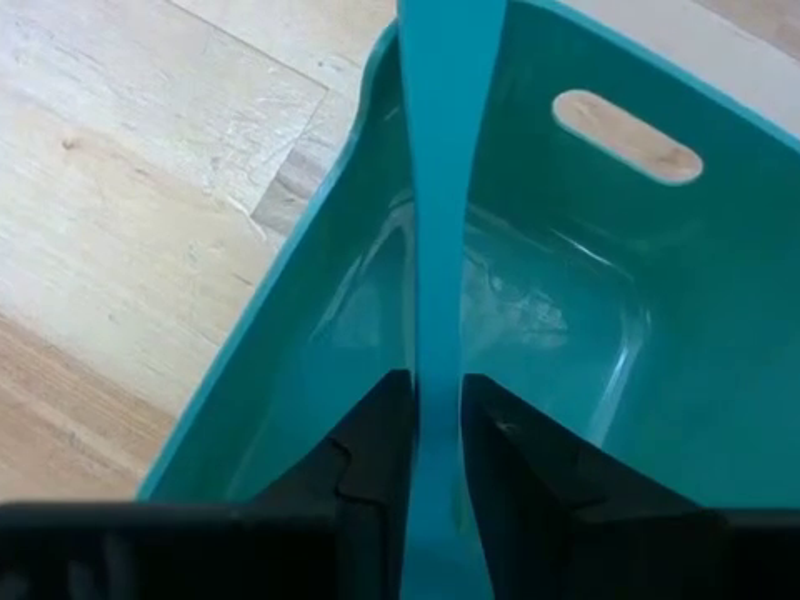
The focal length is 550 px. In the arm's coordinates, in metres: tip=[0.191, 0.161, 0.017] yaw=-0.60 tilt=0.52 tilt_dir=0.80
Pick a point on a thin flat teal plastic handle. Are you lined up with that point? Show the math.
Thin flat teal plastic handle: pixel (442, 217)
Where the gripper would land: (441, 396)
Offset right in the picture ≈ -0.003 m
Offset up in the picture ≈ 0.031 m
Picture right, in the arm's axes = (cos(yaw), sin(yaw)) = (cos(-0.60), sin(-0.60)) = (0.825, -0.565)
Picture up, in the arm's axes = (-sin(yaw), cos(yaw)) = (0.565, 0.825)
Move = offset right · picture right + offset up · picture up = -0.003 · (0.825, -0.565) + 0.031 · (0.565, 0.825) = (0.015, 0.027) m
New position = tip + move = (0.191, 0.161) + (0.015, 0.027) = (0.206, 0.188) m
Distance to move = √(0.015² + 0.027²) = 0.031 m
Lined up (within 0.02 m)? 0.031 ≥ 0.02, so no
